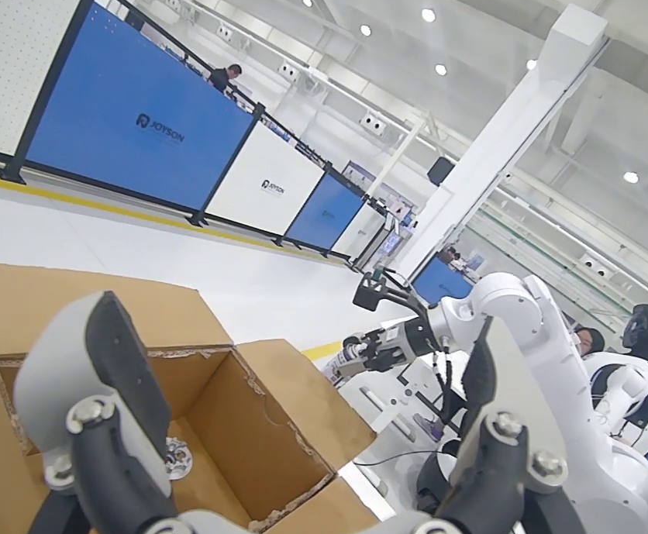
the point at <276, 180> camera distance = 3.98 m
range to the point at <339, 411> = 0.55 m
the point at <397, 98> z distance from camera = 9.58 m
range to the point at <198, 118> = 2.83 m
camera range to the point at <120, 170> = 2.58 m
